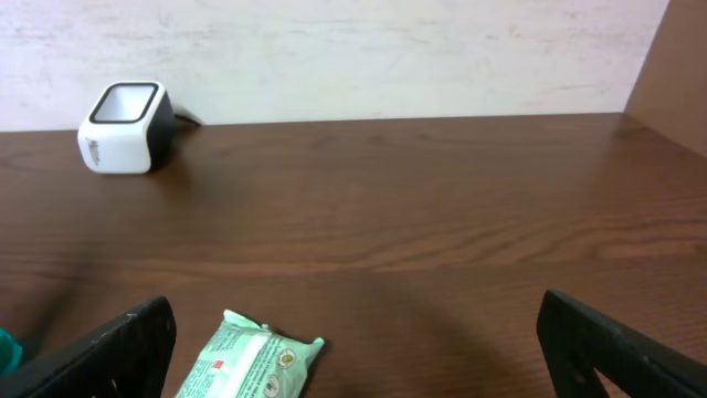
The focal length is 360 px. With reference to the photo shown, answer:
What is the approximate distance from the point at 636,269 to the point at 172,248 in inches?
17.43

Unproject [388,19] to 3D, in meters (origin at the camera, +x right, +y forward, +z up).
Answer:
(0.056, 0.526, 0.262)

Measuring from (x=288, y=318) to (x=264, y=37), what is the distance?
0.421 m

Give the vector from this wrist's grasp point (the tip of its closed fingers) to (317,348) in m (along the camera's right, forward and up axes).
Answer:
(-0.023, 0.155, -0.071)

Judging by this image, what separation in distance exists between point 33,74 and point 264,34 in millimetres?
358

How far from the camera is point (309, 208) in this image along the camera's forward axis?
0.408 m

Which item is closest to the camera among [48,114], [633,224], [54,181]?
[633,224]

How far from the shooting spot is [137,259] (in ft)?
1.124

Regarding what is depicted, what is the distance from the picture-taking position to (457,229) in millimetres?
377

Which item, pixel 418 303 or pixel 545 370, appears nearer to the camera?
pixel 545 370

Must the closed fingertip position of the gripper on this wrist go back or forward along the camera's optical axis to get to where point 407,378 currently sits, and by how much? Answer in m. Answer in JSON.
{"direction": "forward", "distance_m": 0.152}

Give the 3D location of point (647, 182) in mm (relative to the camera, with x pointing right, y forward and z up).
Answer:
(377, 449, 18)

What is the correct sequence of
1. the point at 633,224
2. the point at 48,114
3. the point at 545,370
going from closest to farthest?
the point at 545,370, the point at 633,224, the point at 48,114

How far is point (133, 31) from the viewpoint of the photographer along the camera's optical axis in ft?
1.686

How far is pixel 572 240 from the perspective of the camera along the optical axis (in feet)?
1.185

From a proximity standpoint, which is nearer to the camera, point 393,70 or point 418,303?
point 418,303

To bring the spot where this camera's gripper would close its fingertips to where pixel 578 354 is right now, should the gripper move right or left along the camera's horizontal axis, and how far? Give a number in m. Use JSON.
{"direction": "right", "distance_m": 0.051}

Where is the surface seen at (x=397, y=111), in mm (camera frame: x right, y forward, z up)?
(79, 607, 146)

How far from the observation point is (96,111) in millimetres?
465

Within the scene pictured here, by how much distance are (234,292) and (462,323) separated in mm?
191

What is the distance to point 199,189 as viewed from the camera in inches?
17.38

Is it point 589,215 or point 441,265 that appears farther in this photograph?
point 589,215

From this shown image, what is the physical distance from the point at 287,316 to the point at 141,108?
0.358 meters

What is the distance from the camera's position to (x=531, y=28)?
1.788ft

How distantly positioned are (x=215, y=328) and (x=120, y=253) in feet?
0.477

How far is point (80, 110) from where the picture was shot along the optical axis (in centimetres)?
57.2

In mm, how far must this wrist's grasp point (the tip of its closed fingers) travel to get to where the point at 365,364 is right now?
181
